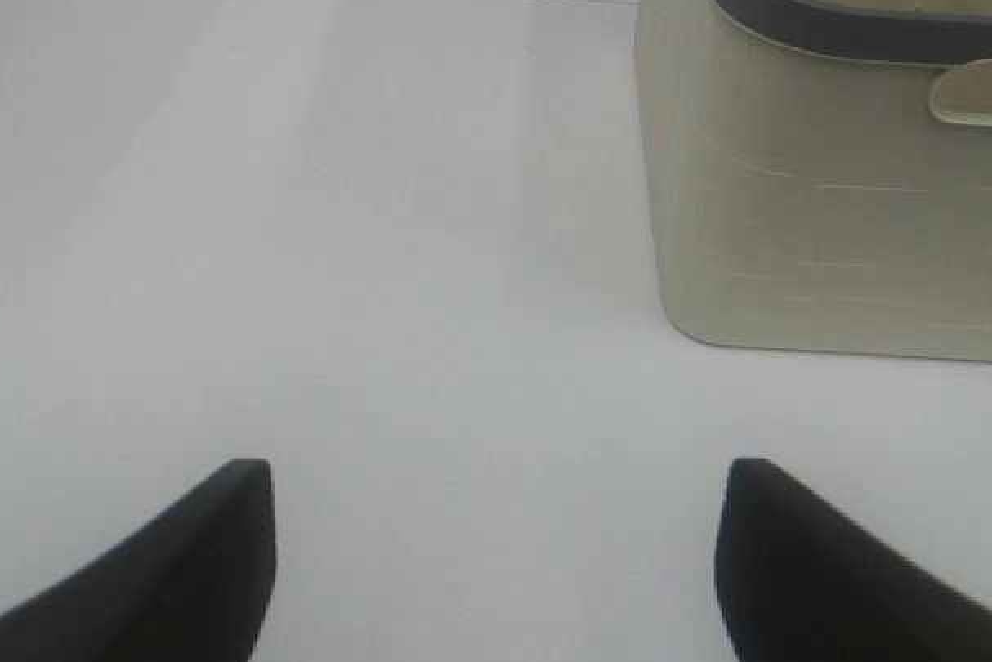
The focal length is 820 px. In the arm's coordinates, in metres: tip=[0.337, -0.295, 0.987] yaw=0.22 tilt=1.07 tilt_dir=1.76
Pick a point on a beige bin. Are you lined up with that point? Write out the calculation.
Beige bin: pixel (840, 156)
Going straight down, the gripper lands: below the picture
Gap right in the picture ≈ 0.150 m
Gap up in the picture ≈ 0.206 m
Picture right, in the arm's axes = (cos(yaw), sin(yaw)) = (cos(0.22), sin(0.22)) = (0.976, 0.218)
Picture up, in the arm's axes = (-sin(yaw), cos(yaw)) = (-0.218, 0.976)
Move = gap right × picture right + gap up × picture up = 0.150 × (0.976, 0.218) + 0.206 × (-0.218, 0.976) = (0.101, 0.234) m
New position = tip + move = (0.337, -0.295) + (0.101, 0.234) = (0.438, -0.061) m
Distance to move = √(0.101² + 0.234²) = 0.255 m
Lined up (within 0.02 m)? 0.255 ≥ 0.02, so no
